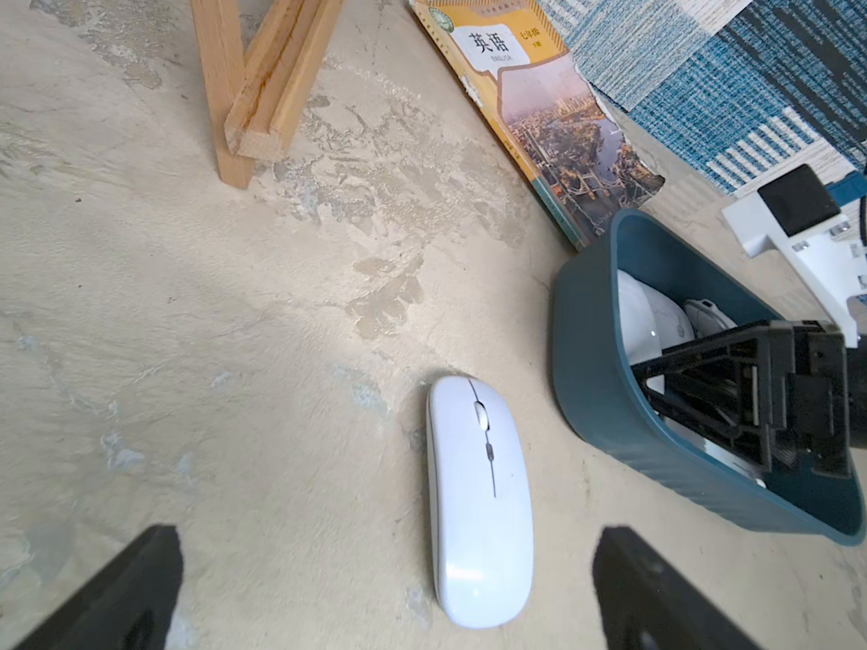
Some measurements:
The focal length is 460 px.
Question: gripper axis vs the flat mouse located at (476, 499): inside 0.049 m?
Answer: No

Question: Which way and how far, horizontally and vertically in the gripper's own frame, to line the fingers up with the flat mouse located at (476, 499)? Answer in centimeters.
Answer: Right by 3.8 cm, then down by 9.4 cm

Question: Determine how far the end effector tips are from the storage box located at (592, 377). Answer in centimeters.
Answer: 21.1 cm

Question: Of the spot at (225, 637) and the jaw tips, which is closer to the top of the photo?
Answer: The jaw tips

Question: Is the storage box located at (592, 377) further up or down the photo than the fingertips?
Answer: Up

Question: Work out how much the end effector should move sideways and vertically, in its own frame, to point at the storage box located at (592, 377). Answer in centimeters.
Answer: Right by 11.6 cm, then down by 8.0 cm

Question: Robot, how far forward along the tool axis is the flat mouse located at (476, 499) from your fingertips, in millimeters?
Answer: 89 mm

